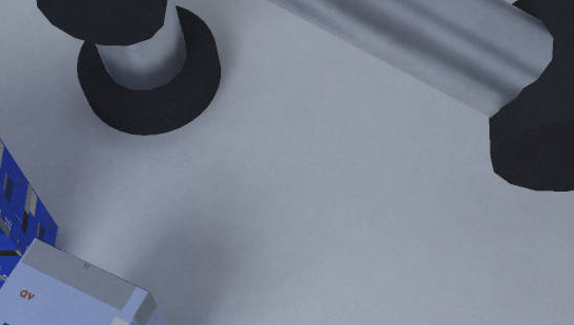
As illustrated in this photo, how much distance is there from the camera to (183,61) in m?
0.805

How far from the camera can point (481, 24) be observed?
1.939ft

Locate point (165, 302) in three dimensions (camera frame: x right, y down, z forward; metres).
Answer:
(-0.096, 0.110, 0.737)

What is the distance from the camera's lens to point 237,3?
34.66 inches

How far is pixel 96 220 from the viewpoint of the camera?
777mm

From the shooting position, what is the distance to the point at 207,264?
751 mm

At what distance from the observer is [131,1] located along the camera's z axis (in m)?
0.670

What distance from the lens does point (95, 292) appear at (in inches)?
22.87

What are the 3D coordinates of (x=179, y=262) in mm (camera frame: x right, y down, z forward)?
(-87, 80, 754)

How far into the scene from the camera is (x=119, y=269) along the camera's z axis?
29.68 inches

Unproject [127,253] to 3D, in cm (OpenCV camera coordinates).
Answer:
(-13.0, 7.4, 76.0)

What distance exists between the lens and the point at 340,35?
1.983 ft
